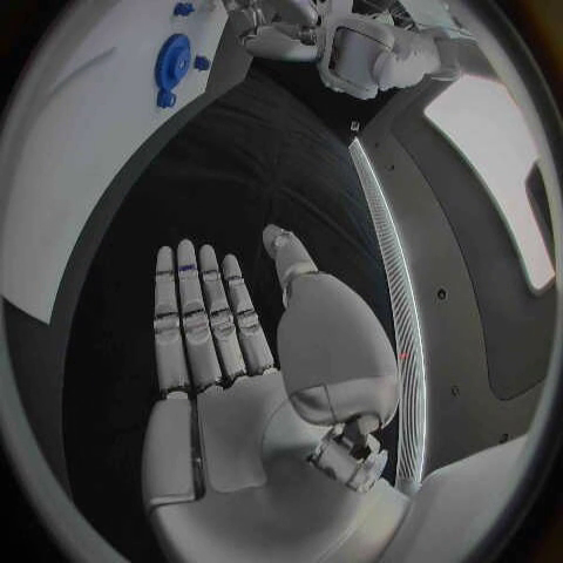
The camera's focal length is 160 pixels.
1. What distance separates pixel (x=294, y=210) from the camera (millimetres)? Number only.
1005
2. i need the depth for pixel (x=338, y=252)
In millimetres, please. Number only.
1132
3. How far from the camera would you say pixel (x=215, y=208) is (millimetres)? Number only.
710
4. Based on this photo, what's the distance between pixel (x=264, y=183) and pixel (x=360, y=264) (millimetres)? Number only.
949
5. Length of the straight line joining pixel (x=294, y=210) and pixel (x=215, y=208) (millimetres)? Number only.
520
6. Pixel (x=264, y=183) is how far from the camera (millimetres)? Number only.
934
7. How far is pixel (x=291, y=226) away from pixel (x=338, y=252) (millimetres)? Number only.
428
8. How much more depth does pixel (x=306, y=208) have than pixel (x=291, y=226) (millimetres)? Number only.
142
